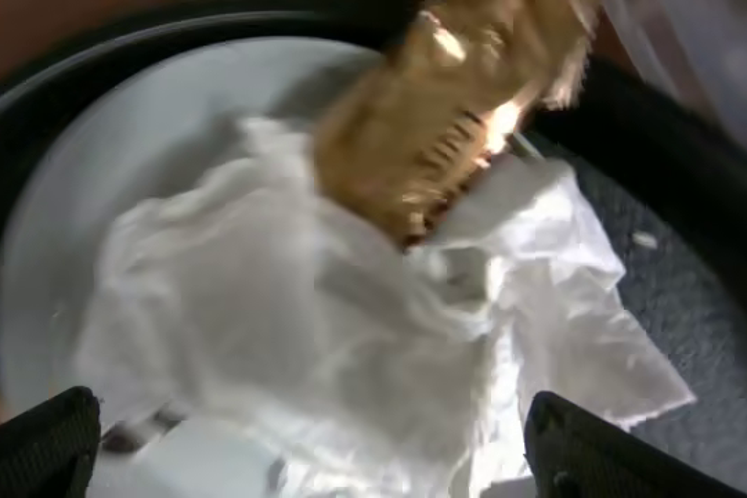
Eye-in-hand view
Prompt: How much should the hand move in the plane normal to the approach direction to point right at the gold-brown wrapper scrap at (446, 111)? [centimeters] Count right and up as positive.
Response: [+3.5, +5.5]

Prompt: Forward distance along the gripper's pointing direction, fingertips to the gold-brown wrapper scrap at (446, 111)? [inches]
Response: 1.9

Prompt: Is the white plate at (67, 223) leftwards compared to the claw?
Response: Yes.

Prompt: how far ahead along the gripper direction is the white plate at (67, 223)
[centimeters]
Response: 7.9

